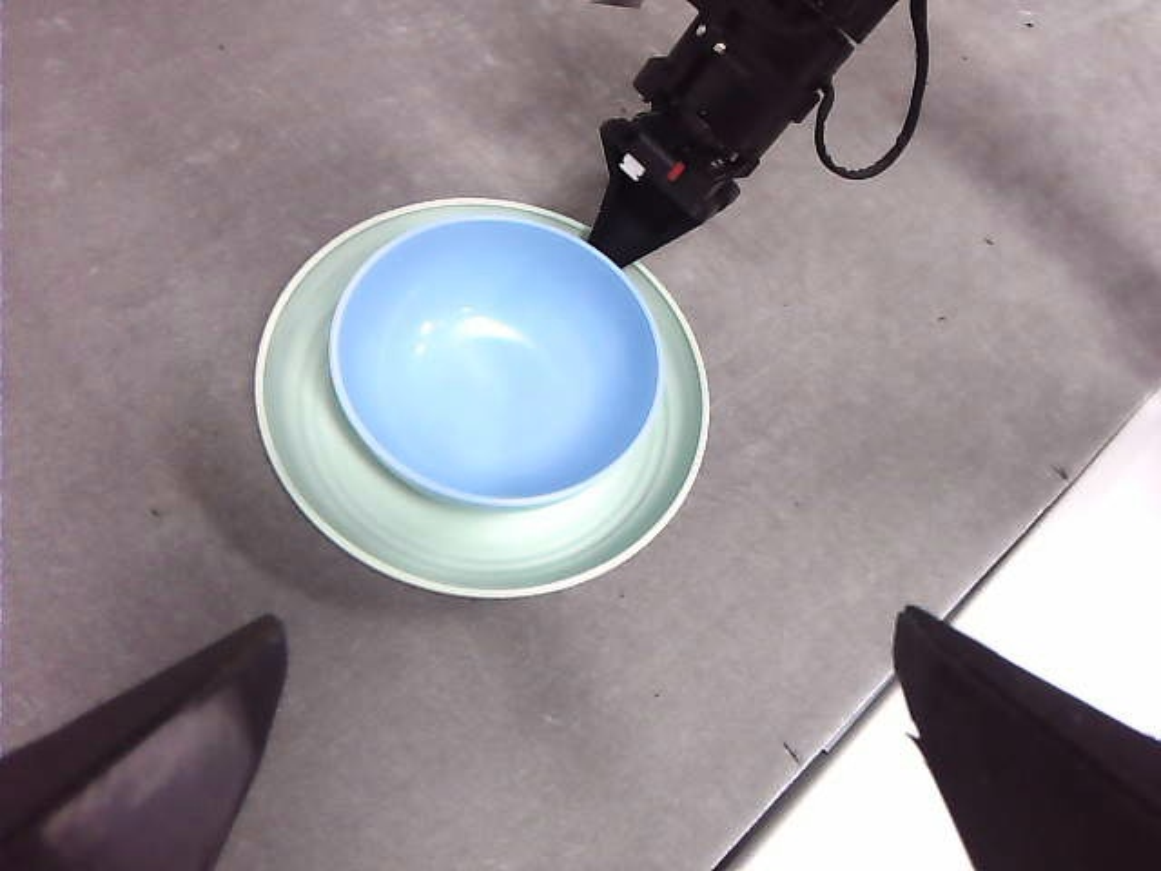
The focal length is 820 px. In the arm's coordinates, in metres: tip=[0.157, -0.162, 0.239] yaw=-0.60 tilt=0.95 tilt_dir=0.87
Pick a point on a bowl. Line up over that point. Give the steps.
Bowl: pixel (497, 363)
Spot straight below the gripper: (516, 844)
Gap right in the picture ≈ -0.020 m
Gap up in the picture ≈ 0.204 m
Picture right, in the arm's axes = (cos(yaw), sin(yaw)) = (cos(-0.60), sin(-0.60)) = (0.825, -0.565)
Picture up, in the arm's axes = (-sin(yaw), cos(yaw)) = (0.565, 0.825)
Move = gap right × picture right + gap up × picture up = -0.020 × (0.825, -0.565) + 0.204 × (0.565, 0.825) = (0.099, 0.180) m
Target = tip + move = (0.157, -0.162) + (0.099, 0.180) = (0.256, 0.018) m
Length of the move = √(0.099² + 0.180²) = 0.205 m
Lined up before the move (within 0.02 m)? 0.205 ≥ 0.02, so no
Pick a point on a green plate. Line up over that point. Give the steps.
Green plate: pixel (429, 543)
Spot straight below the gripper: (516, 844)
Gap right in the picture ≈ -0.043 m
Gap up in the picture ≈ 0.107 m
Picture right, in the arm's axes = (cos(yaw), sin(yaw)) = (cos(-0.60), sin(-0.60)) = (0.825, -0.565)
Picture up, in the arm's axes = (-sin(yaw), cos(yaw)) = (0.565, 0.825)
Move = gap right × picture right + gap up × picture up = -0.043 × (0.825, -0.565) + 0.107 × (0.565, 0.825) = (0.025, 0.113) m
Target = tip + move = (0.157, -0.162) + (0.025, 0.113) = (0.182, -0.049) m
Length of the move = √(0.025² + 0.113²) = 0.116 m
Lined up before the move (within 0.02 m)? 0.116 ≥ 0.02, so no
